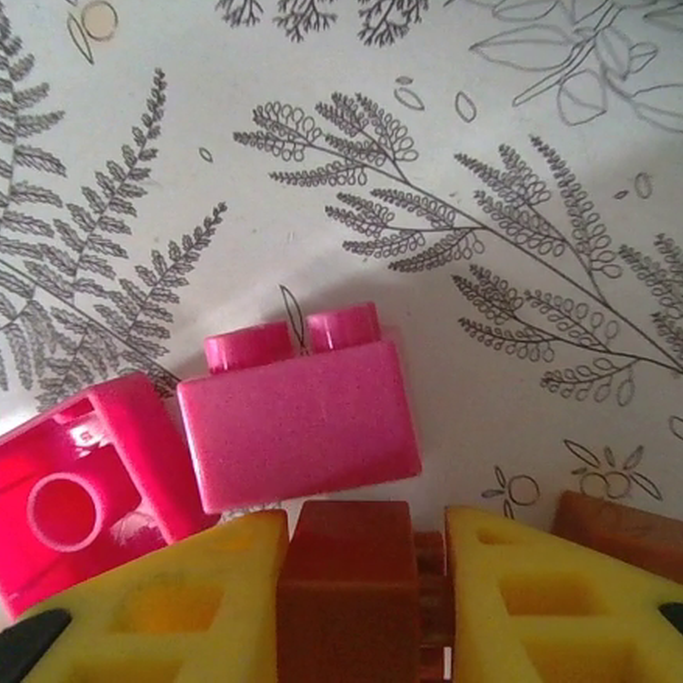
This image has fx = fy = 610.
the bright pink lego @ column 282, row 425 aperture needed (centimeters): 3
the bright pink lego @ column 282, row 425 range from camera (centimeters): 8
